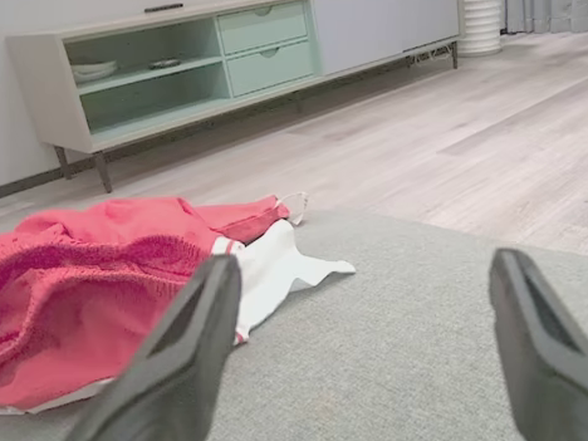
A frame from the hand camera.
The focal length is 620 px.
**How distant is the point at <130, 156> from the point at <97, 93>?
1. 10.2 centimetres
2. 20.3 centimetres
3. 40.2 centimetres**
3. 40.2 centimetres

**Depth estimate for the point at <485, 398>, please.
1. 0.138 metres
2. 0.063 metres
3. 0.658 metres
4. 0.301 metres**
4. 0.301 metres

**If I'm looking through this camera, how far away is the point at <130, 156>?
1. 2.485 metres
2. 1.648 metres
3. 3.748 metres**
1. 2.485 metres

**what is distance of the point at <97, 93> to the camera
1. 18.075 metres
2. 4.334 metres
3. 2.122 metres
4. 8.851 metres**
3. 2.122 metres

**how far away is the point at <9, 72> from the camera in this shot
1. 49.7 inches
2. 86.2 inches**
2. 86.2 inches

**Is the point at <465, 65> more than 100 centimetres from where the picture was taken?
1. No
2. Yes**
2. Yes

